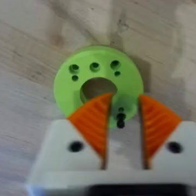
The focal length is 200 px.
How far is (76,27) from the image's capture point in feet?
0.63

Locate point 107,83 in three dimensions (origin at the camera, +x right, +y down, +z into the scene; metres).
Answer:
(0.011, -0.016, 0.216)

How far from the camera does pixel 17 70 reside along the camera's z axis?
21.6 cm

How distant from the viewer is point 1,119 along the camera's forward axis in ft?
0.81

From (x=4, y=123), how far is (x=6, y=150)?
0.138 ft

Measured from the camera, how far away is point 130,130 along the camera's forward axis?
24.6cm

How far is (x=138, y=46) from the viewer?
197mm

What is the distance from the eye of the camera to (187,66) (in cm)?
20.3

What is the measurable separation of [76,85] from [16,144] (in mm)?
125

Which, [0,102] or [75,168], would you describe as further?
[0,102]

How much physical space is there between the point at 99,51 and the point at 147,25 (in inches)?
2.05

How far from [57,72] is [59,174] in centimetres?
11.4

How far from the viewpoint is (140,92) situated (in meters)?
0.20

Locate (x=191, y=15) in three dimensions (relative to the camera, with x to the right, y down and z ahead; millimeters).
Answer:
(87, -78, 180)

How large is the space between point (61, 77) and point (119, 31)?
0.07 meters

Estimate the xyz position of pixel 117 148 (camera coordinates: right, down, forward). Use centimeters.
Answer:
(2.5, 6.5, 26.0)

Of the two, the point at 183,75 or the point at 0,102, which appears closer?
the point at 183,75

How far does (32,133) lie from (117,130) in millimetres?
102

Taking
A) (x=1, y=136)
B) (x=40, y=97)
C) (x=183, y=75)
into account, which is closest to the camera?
(x=183, y=75)

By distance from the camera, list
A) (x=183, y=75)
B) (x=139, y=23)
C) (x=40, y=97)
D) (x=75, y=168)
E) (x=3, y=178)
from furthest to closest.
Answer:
(x=3, y=178)
(x=40, y=97)
(x=183, y=75)
(x=139, y=23)
(x=75, y=168)

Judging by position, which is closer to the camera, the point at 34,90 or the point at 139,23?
the point at 139,23

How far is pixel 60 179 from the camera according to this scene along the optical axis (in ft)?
0.41

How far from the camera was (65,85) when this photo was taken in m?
0.20
